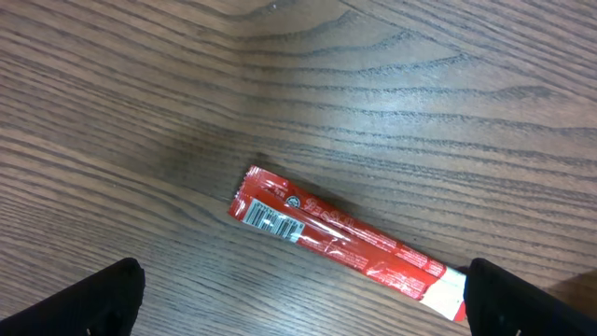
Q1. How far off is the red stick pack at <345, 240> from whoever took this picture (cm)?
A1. Around 17.2 cm.

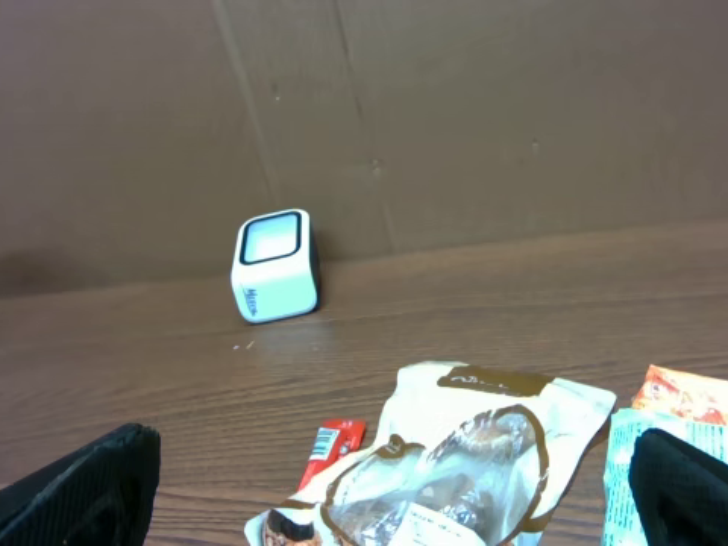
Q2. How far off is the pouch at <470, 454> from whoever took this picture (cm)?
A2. Around 29.0 cm.

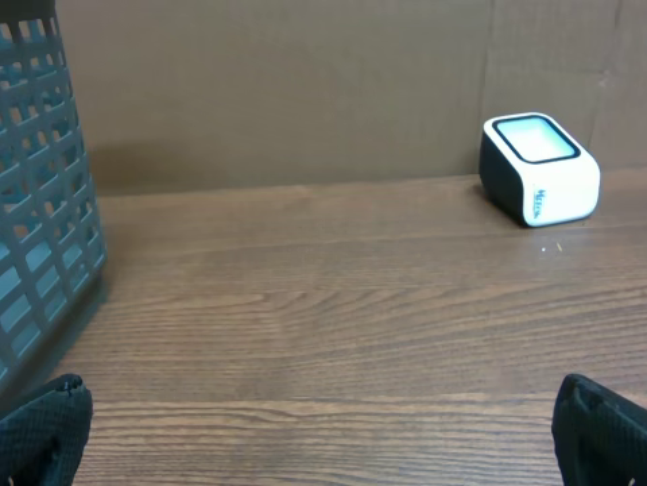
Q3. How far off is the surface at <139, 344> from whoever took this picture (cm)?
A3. Around 35.7 cm.

